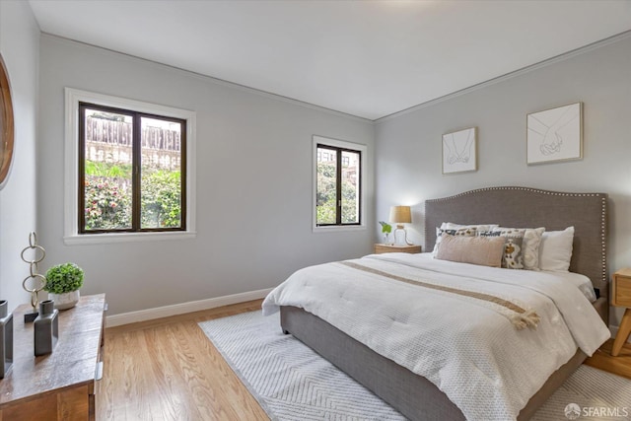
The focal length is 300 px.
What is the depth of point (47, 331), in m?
1.145
